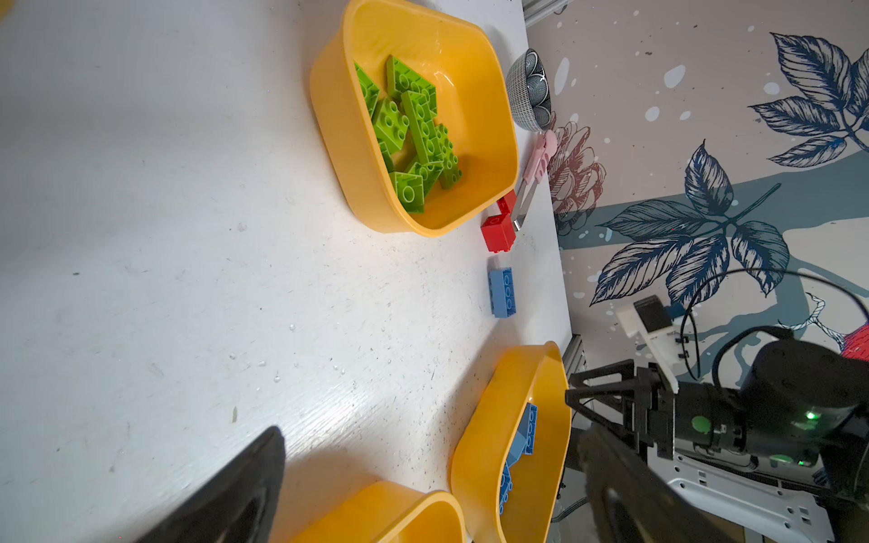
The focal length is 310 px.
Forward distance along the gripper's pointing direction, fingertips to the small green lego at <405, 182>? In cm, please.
Depth-wise, along the approach, the small green lego at <405, 182> lies in front of the fingers by 21.0 cm.
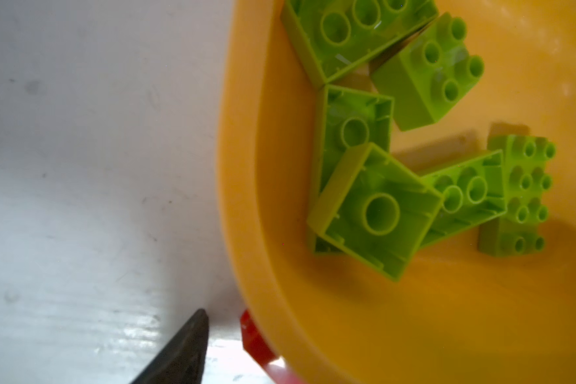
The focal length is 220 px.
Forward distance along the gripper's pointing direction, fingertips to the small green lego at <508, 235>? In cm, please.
Depth-wise, along the approach, the small green lego at <508, 235> lies in front of the fingers by 3.4 cm.
